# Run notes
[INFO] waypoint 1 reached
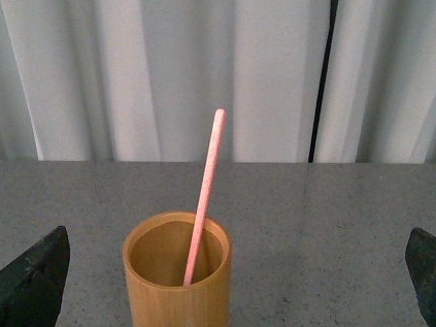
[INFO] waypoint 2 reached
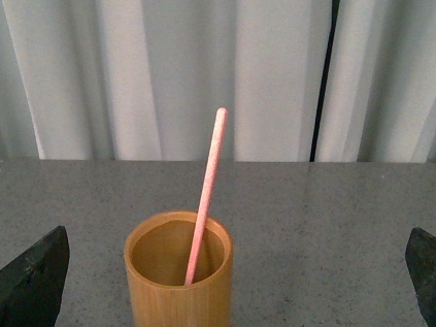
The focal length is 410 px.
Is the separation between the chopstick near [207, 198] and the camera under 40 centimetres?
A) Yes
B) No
A) Yes
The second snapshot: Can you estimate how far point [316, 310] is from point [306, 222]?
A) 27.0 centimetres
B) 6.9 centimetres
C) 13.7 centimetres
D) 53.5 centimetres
C) 13.7 centimetres
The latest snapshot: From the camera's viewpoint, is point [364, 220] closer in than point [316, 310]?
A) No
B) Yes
A) No
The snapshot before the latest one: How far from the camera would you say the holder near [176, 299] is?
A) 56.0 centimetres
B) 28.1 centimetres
B) 28.1 centimetres
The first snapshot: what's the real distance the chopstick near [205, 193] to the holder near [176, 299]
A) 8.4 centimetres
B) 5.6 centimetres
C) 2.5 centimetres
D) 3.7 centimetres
A) 8.4 centimetres
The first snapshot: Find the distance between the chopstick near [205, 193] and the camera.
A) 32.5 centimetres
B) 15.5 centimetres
A) 32.5 centimetres
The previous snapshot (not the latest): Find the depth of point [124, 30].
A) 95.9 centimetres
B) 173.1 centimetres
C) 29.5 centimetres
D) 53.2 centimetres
D) 53.2 centimetres
